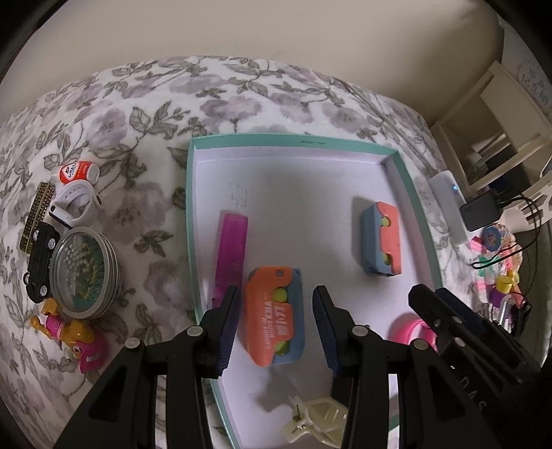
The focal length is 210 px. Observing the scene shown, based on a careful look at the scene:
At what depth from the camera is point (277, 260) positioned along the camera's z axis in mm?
166

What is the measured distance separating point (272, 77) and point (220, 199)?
220 mm

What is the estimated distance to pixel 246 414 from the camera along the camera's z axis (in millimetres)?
123

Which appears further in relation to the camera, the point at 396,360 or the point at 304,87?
the point at 304,87

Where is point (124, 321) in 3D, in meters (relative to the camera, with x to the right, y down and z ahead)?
(-0.118, 0.066, 0.126)

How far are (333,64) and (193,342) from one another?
434 millimetres

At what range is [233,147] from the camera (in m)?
0.173

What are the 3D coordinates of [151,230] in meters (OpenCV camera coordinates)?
(-0.101, -0.006, 0.152)

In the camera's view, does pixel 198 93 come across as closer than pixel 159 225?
No

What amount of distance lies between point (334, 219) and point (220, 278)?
113 mm

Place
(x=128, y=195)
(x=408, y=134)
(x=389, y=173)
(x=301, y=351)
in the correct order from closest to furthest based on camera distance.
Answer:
(x=301, y=351) → (x=128, y=195) → (x=389, y=173) → (x=408, y=134)

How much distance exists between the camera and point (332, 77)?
28.6cm

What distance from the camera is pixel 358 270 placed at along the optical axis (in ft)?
0.593

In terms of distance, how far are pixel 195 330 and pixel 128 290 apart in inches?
4.07

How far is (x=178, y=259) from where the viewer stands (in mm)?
152

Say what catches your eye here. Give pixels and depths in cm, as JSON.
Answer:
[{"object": "big flat box", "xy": [191, 207], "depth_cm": 14.1}, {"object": "bed", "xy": [242, 93], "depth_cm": 21.9}]

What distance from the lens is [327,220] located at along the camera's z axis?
0.188 metres

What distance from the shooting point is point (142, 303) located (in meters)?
0.135
